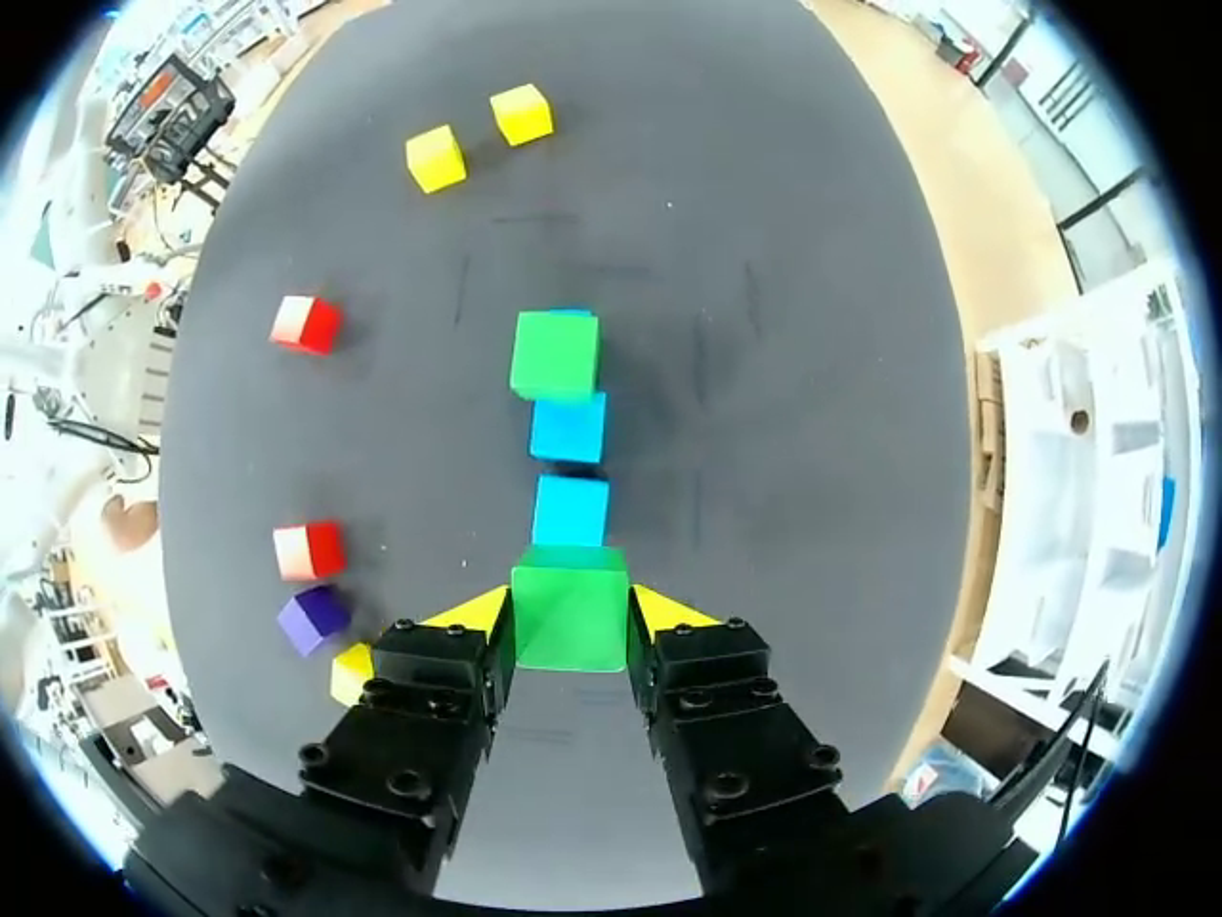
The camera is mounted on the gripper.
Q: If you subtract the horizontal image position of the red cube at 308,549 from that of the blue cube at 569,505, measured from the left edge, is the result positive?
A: yes
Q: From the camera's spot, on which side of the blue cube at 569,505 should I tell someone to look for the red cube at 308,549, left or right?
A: left
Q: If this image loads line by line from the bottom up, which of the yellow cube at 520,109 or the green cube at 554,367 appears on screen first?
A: the green cube
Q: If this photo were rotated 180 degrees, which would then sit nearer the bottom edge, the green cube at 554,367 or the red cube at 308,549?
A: the green cube
